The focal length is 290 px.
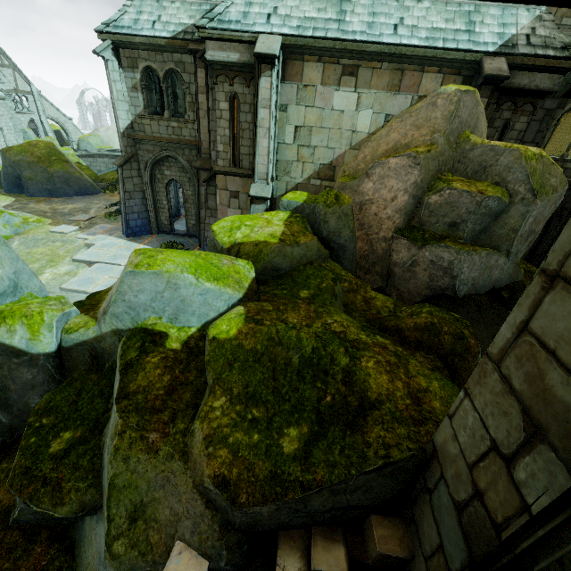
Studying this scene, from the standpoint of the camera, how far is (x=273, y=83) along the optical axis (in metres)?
9.30

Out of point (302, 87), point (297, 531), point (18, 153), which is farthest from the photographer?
point (18, 153)

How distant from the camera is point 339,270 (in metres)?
6.86

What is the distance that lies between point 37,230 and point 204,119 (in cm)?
1124

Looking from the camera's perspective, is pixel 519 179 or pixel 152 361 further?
pixel 519 179

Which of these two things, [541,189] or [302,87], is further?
[302,87]

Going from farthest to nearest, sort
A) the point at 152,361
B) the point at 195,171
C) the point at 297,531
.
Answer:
the point at 195,171
the point at 152,361
the point at 297,531

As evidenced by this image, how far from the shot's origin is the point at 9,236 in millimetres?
15000

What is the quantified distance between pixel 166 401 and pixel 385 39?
37.3 ft

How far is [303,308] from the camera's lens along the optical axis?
4574mm

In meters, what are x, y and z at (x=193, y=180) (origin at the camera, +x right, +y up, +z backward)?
(-4.57, 5.19, -14.12)

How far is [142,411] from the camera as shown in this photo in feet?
10.7

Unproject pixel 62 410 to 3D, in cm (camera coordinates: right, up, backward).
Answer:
(-307, -173, -393)

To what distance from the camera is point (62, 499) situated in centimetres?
315

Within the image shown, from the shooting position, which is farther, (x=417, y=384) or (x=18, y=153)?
(x=18, y=153)

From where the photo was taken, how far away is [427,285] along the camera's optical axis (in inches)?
313

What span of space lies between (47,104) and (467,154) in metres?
51.1

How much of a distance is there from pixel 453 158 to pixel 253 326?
7.79 meters

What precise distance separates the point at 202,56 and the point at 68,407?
11589 millimetres

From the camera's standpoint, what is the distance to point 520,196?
7.51 m

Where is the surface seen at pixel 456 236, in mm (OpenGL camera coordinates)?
(4610, 1312, -7703)

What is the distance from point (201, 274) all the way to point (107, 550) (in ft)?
10.9

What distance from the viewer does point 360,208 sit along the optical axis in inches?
347
